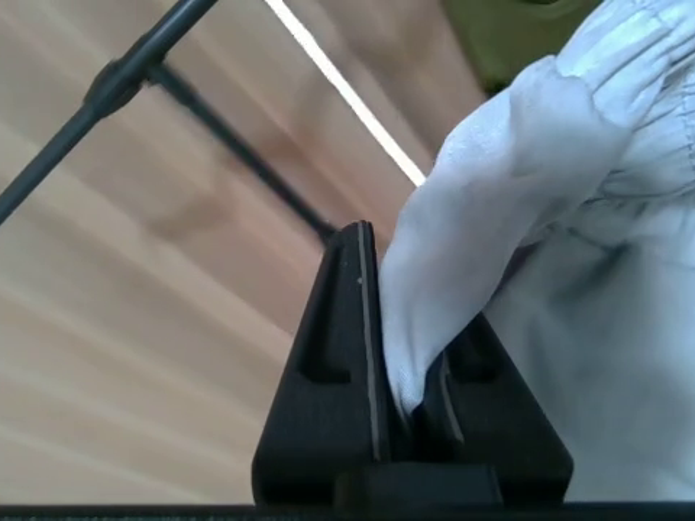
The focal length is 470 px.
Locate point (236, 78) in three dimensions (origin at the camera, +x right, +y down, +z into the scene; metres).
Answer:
(-0.147, -0.244, 0.627)

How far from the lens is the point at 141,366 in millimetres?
863

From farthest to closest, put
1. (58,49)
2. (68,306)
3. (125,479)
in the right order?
(125,479)
(68,306)
(58,49)

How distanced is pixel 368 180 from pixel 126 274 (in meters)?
0.41

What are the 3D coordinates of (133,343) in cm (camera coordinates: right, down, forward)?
(-37.7, 14.7, 83.0)

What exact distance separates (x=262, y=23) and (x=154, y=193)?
11.09 inches

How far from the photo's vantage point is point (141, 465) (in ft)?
3.37

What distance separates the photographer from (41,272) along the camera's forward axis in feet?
2.35

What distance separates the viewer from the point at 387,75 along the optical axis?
0.67 m

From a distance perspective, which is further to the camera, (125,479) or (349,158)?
(125,479)

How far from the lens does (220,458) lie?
1076 millimetres

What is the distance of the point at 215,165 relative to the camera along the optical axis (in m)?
0.68

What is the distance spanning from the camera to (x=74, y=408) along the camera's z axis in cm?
88.6

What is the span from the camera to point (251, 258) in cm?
78.1

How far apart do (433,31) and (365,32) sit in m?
0.10

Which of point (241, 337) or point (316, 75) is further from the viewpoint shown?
point (241, 337)

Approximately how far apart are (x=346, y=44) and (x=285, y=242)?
0.32m

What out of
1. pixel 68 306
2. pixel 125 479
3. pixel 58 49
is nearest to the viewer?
pixel 58 49

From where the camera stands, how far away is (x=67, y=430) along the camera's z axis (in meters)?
0.92

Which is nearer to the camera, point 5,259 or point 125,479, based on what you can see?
point 5,259

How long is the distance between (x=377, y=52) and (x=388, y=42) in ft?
0.07

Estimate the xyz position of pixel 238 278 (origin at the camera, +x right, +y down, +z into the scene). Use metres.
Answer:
(-0.185, 0.030, 0.801)

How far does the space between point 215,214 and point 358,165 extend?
0.766 ft
